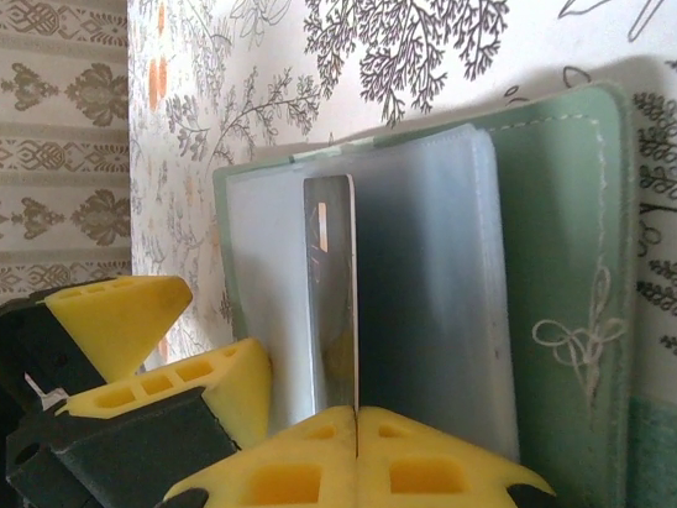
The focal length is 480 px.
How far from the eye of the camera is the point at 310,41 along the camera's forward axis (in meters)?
0.142

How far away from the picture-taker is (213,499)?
6.2 cm

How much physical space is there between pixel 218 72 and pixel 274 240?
4.37 inches

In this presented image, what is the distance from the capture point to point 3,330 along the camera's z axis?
0.205 m

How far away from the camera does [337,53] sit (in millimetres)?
130

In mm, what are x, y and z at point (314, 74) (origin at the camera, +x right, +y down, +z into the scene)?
(-7, -53, 142)

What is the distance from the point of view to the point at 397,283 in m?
0.100

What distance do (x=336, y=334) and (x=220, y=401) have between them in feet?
0.167

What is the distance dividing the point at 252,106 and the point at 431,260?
0.125m

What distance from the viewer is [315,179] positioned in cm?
11.6

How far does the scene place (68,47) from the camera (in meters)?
0.518

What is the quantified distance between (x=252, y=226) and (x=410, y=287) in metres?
0.089

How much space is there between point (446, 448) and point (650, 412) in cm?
2.8

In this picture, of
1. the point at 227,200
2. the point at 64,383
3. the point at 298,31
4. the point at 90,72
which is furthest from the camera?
the point at 90,72

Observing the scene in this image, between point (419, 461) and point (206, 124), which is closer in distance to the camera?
point (419, 461)

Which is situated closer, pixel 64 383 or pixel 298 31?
pixel 298 31

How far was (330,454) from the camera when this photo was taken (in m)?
0.073

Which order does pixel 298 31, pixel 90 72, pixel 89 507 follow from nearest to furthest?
1. pixel 89 507
2. pixel 298 31
3. pixel 90 72

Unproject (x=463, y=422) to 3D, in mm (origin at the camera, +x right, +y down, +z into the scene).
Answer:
(22, 30, 86)

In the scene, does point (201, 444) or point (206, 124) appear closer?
point (201, 444)

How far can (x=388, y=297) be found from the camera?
103 millimetres

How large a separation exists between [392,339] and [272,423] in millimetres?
83

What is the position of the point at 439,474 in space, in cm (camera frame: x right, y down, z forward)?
(1.5, 3.3, 7.1)
